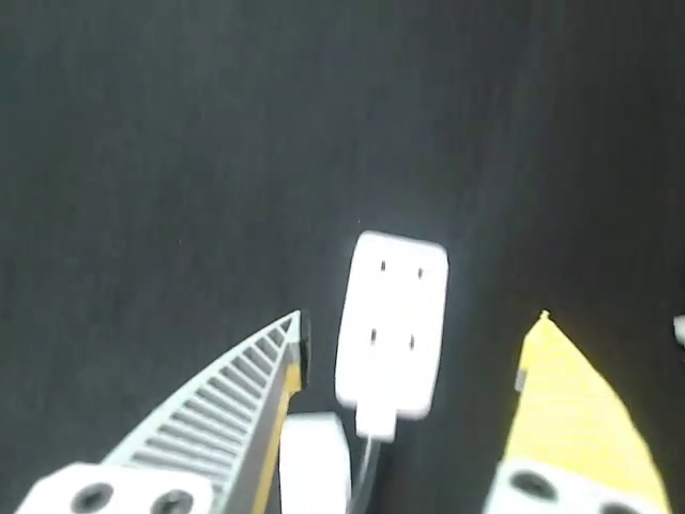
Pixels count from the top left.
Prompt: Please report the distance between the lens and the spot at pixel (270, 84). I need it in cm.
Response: Roughly 16.1 cm from the viewpoint.

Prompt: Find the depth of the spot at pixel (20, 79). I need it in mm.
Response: Roughly 161 mm from the viewpoint.

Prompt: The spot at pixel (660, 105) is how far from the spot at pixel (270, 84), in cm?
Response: roughly 12.9 cm

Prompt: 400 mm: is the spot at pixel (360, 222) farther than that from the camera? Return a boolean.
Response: False

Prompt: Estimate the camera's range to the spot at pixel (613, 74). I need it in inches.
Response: Estimated at 6.3 in.

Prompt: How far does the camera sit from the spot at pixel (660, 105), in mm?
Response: 160 mm, roughly.

